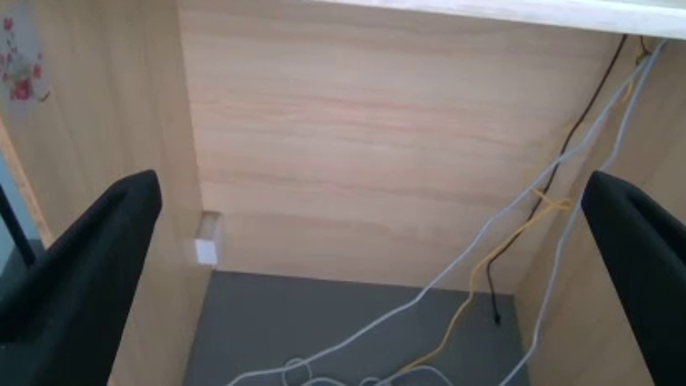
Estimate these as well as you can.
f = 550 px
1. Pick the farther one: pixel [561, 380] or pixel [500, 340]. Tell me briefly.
Pixel [500, 340] is further.
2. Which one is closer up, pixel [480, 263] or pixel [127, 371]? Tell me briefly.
Pretty sure it's pixel [127, 371].
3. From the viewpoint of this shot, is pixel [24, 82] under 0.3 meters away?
no
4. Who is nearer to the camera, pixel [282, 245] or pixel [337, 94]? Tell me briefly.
Pixel [337, 94].
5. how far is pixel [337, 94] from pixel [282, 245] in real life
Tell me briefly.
Roughly 0.433 meters.
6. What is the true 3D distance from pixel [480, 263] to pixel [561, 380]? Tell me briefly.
Straight line: 0.307 meters.
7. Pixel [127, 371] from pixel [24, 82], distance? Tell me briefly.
I'd say 0.478 meters.
